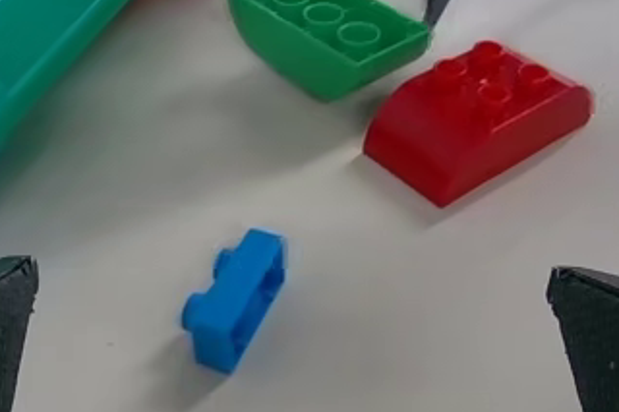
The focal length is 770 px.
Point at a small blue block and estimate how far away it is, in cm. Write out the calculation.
Location: (223, 316)
Edge pixels: (197, 359), (268, 233)
Apparent size = sqrt((268 - 197)^2 + (359 - 233)^2) = 145 px
Actual size ≈ 3.4 cm
Depth = focal length * actual size / apparent size = 770 * 3.4 / 145 = 18.1 cm
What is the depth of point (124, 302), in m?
0.19
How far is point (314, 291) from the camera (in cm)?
19.0
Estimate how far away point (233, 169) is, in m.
0.23
